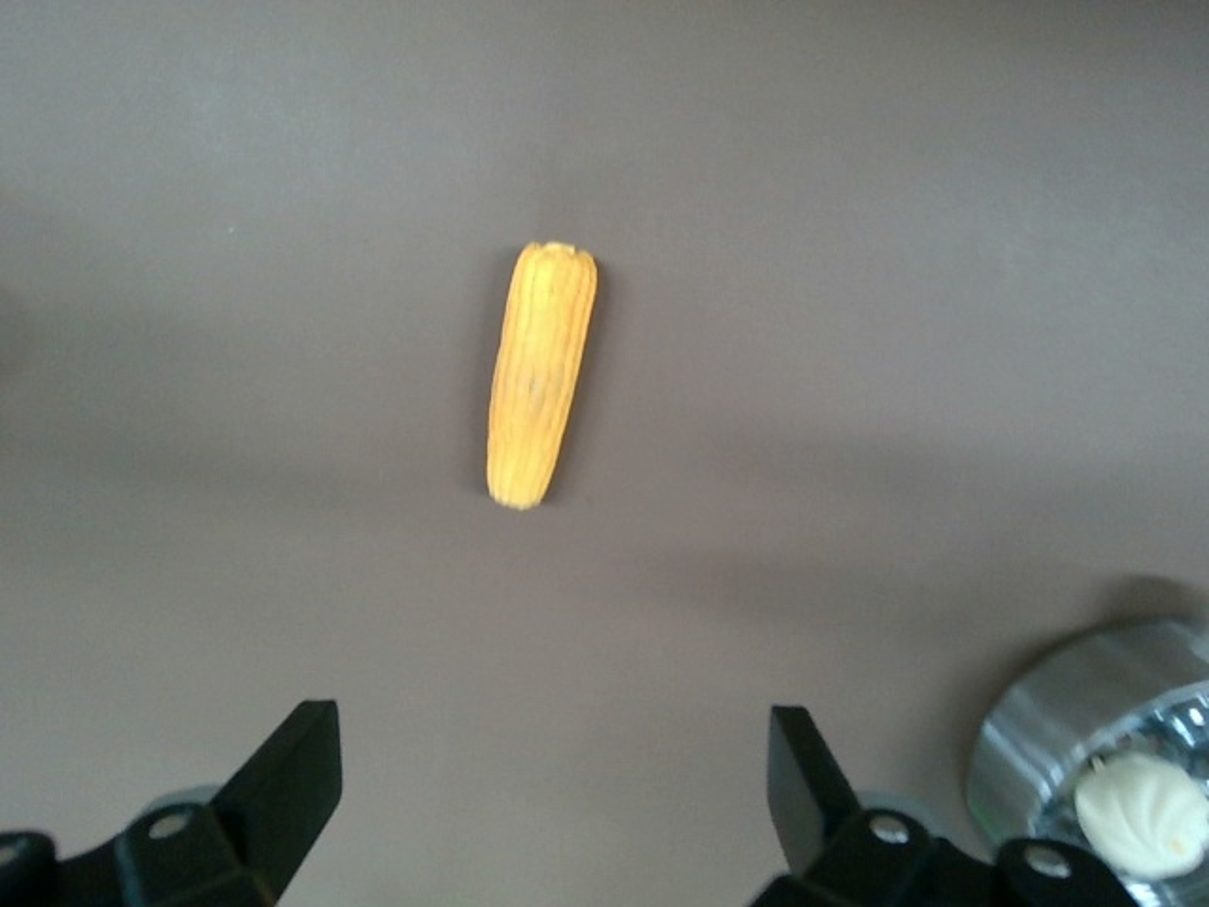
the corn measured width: 4.6 centimetres.
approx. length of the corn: 15.5 centimetres.
